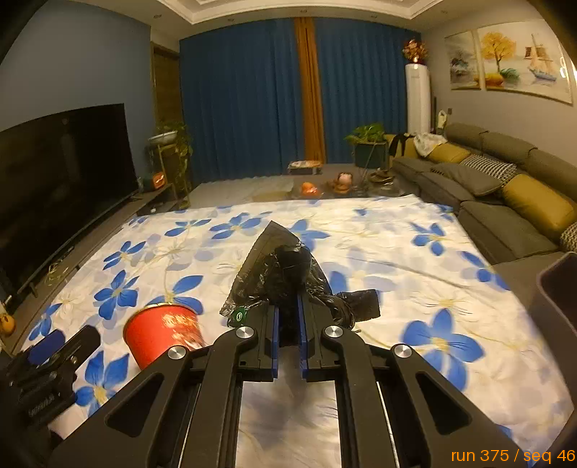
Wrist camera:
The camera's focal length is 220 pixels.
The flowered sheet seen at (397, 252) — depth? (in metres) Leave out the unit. 0.31
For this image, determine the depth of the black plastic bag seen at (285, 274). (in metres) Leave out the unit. 0.11
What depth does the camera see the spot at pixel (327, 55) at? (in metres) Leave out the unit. 2.30
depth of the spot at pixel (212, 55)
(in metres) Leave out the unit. 2.28
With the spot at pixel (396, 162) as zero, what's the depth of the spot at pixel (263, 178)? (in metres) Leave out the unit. 0.93
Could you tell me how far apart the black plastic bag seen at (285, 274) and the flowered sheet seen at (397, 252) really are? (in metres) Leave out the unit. 0.26
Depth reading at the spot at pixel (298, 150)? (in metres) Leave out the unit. 3.00
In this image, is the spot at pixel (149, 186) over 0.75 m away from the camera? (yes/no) Yes
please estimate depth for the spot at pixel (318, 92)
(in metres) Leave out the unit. 2.59
